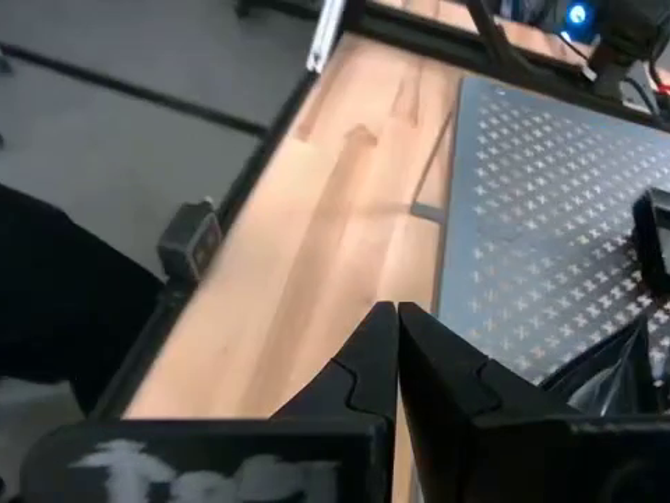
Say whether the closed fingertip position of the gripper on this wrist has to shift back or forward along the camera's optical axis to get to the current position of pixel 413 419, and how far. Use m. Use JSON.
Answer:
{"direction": "back", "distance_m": 0.020}

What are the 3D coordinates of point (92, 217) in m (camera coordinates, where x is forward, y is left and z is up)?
(1.391, 0.719, 0.103)

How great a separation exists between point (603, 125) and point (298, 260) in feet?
0.862

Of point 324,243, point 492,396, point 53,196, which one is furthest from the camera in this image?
point 53,196

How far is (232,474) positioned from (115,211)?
1536 millimetres

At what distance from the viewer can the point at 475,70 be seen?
0.616m

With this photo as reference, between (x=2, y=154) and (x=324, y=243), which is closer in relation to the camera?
(x=324, y=243)

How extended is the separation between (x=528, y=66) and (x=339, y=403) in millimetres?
657

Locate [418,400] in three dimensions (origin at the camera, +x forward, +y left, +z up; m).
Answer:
(0.084, -0.016, -0.028)

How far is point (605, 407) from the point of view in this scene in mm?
184

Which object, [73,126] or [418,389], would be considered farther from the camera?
[73,126]

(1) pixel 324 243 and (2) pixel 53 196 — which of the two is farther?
(2) pixel 53 196

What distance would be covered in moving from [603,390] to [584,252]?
8.7 centimetres

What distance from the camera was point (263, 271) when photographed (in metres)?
0.389

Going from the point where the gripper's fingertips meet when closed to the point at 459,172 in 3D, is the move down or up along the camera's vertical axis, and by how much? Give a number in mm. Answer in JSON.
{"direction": "up", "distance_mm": 66}

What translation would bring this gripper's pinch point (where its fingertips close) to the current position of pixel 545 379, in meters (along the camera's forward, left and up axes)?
(0.088, -0.076, -0.039)

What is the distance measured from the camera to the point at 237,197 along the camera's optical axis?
17.02 inches

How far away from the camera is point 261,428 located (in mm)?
36

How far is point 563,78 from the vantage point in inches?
23.95

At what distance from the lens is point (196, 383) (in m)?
0.330

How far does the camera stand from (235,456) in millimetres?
34

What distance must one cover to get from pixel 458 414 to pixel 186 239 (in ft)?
0.992

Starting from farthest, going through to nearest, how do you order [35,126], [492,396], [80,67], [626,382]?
[80,67], [35,126], [626,382], [492,396]

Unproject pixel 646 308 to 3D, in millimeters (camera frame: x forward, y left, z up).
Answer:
(230, -166, -30)

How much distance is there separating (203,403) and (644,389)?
0.875 ft

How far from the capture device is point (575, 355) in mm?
207

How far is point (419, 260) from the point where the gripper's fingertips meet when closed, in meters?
0.314
